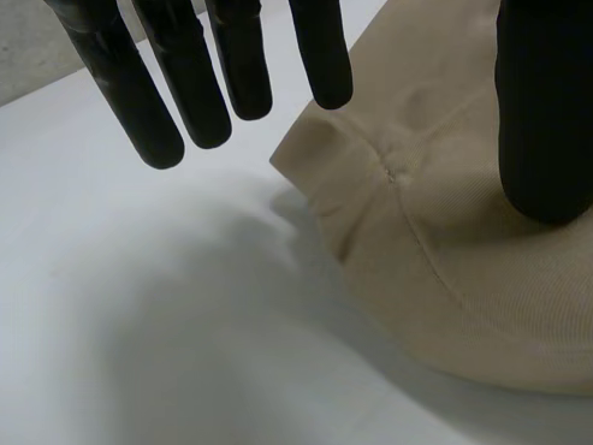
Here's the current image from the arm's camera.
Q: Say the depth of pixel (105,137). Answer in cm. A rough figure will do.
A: 35
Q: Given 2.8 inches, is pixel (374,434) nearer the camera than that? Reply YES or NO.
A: NO.
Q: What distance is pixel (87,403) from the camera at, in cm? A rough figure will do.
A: 16
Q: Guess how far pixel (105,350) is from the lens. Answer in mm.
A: 175
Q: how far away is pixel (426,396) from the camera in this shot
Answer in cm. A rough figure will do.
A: 13
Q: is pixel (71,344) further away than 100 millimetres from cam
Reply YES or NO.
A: YES.
